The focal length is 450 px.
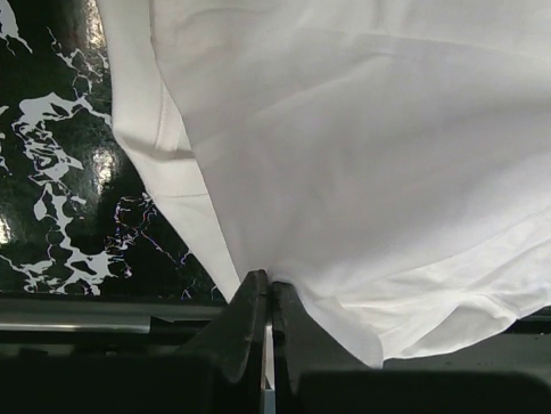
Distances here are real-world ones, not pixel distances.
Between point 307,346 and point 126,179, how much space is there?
0.568 ft

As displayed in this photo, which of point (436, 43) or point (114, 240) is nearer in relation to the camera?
point (436, 43)

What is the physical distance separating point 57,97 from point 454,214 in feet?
0.620

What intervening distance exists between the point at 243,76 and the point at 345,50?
4.3 centimetres

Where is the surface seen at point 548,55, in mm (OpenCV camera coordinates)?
(119, -66, 193)

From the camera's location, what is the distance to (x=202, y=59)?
180 millimetres

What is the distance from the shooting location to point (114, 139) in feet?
0.690

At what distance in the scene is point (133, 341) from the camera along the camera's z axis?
13.62 inches

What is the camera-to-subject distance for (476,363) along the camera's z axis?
0.460 m

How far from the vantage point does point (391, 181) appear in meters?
0.206

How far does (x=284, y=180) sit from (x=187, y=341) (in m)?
0.215

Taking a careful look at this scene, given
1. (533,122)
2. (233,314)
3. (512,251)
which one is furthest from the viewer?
(512,251)

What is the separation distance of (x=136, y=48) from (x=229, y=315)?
0.124m

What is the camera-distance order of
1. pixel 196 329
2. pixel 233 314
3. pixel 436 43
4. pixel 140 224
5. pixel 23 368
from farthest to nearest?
pixel 196 329, pixel 140 224, pixel 436 43, pixel 233 314, pixel 23 368

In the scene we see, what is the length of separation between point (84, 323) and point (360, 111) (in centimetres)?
25.8

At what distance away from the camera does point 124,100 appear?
0.626 feet

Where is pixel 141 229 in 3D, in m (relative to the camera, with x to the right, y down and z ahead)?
(-0.078, 0.013, 0.259)

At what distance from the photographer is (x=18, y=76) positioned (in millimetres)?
183

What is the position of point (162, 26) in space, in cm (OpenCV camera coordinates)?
(-4.3, -6.8, 17.0)

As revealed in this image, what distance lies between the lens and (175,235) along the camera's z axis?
266 mm

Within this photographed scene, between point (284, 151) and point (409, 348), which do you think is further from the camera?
point (409, 348)

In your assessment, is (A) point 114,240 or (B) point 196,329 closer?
(A) point 114,240

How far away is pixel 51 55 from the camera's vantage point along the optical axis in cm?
17.8
